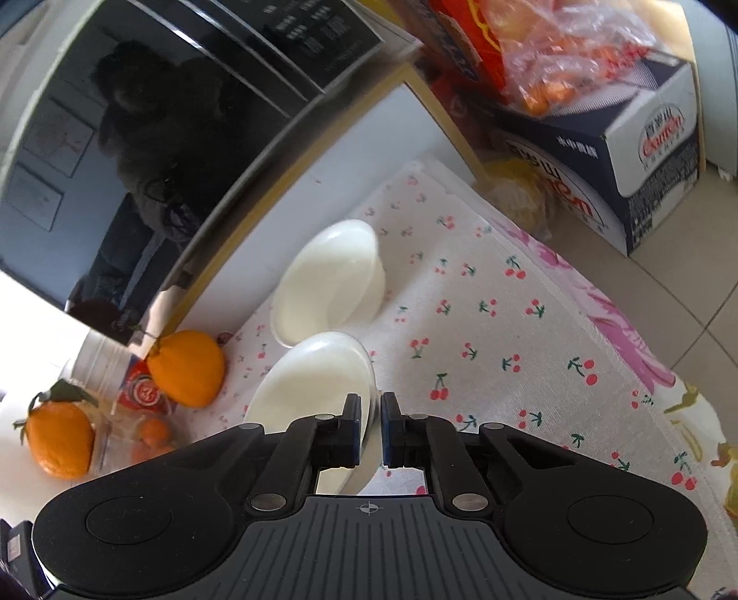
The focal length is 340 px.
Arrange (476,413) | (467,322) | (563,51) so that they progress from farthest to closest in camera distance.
(563,51), (467,322), (476,413)

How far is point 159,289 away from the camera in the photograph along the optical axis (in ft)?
1.089

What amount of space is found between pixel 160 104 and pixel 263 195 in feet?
0.521

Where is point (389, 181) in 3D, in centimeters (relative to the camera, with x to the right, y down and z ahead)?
(1.9, -14.3, 34.2)

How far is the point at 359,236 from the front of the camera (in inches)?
10.81

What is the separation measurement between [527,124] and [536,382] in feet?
1.352

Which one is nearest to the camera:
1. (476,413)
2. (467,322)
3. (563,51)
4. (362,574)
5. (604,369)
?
(362,574)

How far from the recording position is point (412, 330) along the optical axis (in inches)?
9.54

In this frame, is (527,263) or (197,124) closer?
(527,263)

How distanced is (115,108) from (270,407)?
0.295 metres

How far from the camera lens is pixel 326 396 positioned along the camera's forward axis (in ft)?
0.565

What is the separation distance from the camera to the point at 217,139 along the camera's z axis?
0.260 metres

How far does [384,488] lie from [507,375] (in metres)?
0.102

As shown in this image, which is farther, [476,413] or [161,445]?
[161,445]

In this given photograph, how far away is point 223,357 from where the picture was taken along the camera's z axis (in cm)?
39.7

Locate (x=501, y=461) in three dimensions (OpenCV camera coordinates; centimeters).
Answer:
(3.1, 3.4, 7.2)

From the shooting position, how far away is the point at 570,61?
0.270 m

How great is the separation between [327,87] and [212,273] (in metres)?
0.255

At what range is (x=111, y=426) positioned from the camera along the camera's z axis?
31.8 centimetres

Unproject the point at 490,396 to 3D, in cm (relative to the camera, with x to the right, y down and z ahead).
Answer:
(6.7, 4.4, 18.1)

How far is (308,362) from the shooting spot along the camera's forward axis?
17.7 centimetres

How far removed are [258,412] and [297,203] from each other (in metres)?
0.262
